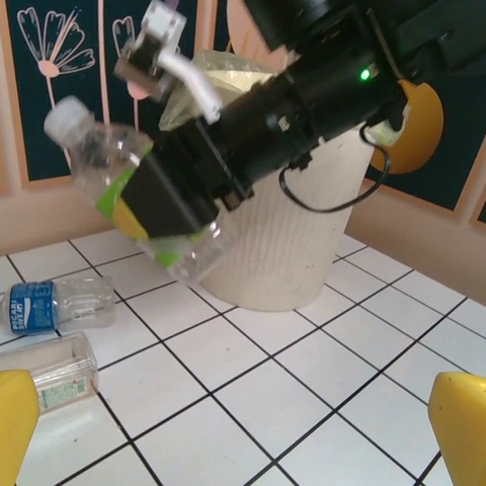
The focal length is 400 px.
If the only one of the green label at pixel (111, 198) and the blue-labelled bottle at pixel (43, 305) left unmoved is the one nearest the lens, is the blue-labelled bottle at pixel (43, 305) left unmoved? Format: JSON
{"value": "no"}

In OpenGL-style texture coordinates with v = 0 at the bottom of the image, which has the greater v, the blue-labelled bottle at pixel (43, 305) or the green label at pixel (111, 198)? Format: JSON
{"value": "the green label"}

A time-of-flight sensor at the camera times light round trips. Which gives the longer round trip: the blue-labelled bottle at pixel (43, 305) or the green label at pixel (111, 198)? Format: JSON
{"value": "the blue-labelled bottle"}

Which is safer from a crop that removes the top part of the photo, the blue-labelled bottle at pixel (43, 305) or the green label at pixel (111, 198)? Format: JSON
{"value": "the blue-labelled bottle"}

